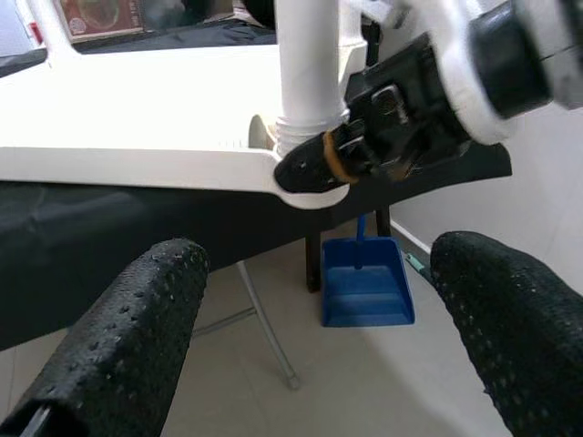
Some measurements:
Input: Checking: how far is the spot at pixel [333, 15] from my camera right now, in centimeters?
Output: Maybe 20.3 cm.
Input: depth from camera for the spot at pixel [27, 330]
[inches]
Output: The depth is 13.7 in.
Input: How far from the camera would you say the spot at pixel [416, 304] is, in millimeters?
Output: About 1074 mm.
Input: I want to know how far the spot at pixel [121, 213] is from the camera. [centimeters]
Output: Approximately 33.0 cm.
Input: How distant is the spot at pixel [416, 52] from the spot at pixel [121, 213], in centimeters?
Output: 27.3 cm or so.
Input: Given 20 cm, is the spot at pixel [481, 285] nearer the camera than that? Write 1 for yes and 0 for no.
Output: 1
